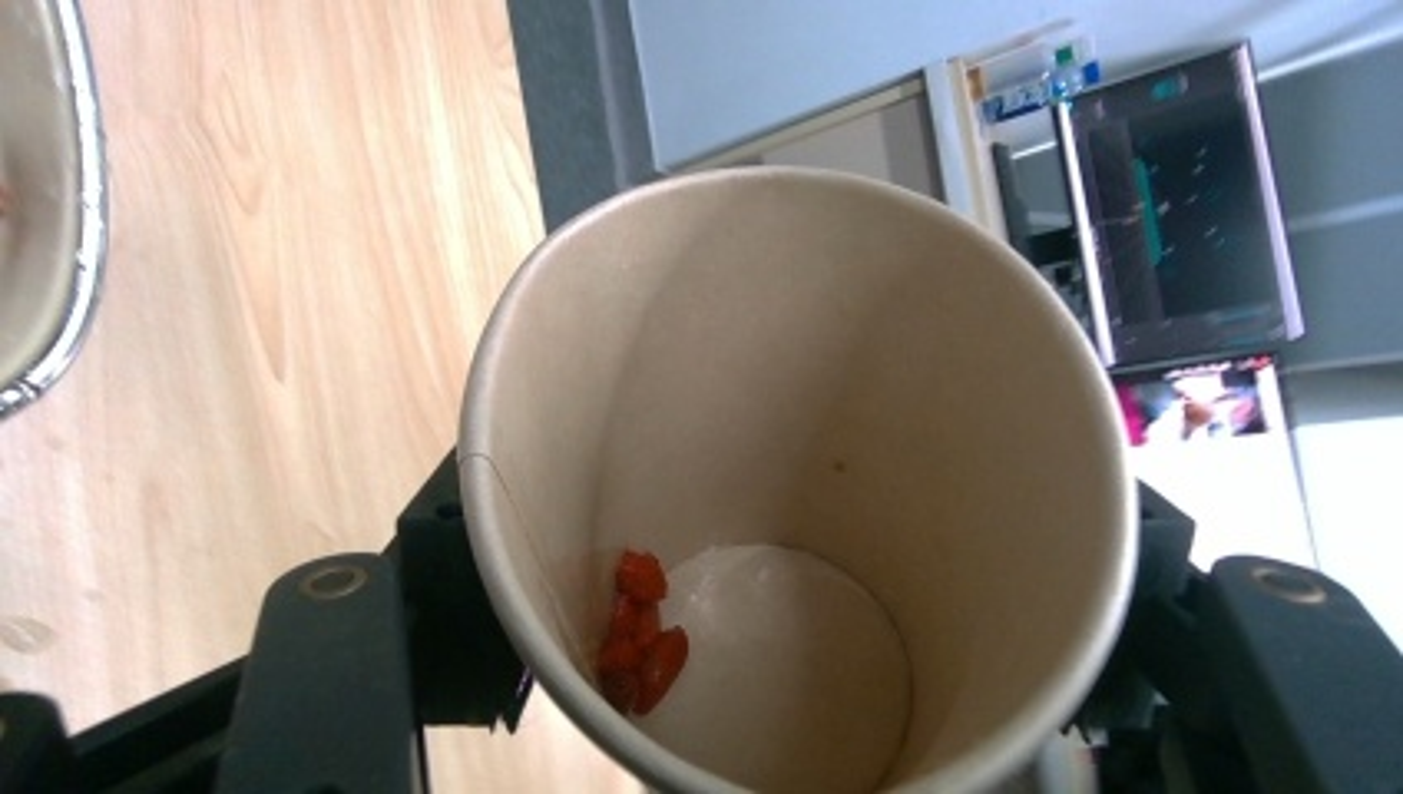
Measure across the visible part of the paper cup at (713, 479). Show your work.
Physical span ~ 6.5 cm
Endpoints: (464, 479), (1130, 479)
Span in the image = 1130 - 464 = 666 px
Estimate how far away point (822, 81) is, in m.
1.416
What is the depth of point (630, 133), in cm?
162.7
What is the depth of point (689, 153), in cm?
157.7
